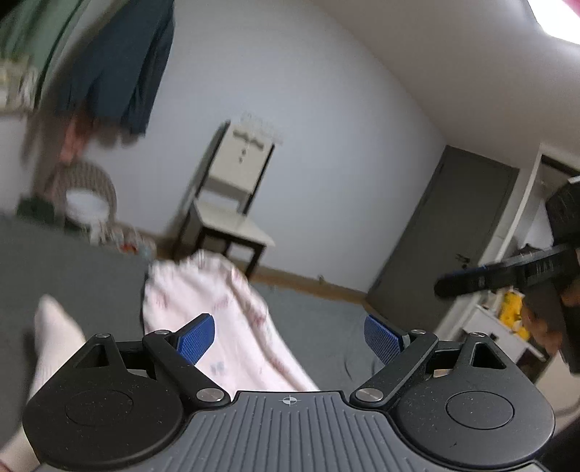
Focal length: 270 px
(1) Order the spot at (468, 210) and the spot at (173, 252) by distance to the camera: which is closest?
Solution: spot at (173, 252)
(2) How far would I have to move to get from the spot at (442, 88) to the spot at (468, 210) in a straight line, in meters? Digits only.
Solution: 1.19
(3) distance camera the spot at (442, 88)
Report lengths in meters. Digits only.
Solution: 1.62
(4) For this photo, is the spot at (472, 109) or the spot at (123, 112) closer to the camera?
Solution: spot at (123, 112)
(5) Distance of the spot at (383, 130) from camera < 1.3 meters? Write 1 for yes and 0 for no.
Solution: 0
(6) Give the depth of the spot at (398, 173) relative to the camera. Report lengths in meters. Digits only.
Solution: 2.35
